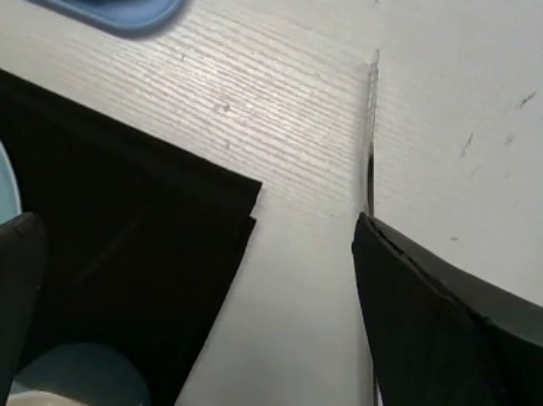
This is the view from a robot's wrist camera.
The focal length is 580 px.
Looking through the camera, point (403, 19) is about 35 centimetres away.
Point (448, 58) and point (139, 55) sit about 18 centimetres from each other.
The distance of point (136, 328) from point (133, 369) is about 2 centimetres.
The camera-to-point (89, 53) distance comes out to 34 centimetres.
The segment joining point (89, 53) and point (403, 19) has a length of 19 centimetres.
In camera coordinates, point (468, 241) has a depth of 35 centimetres.
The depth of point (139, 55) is 34 centimetres.
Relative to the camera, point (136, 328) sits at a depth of 33 centimetres.
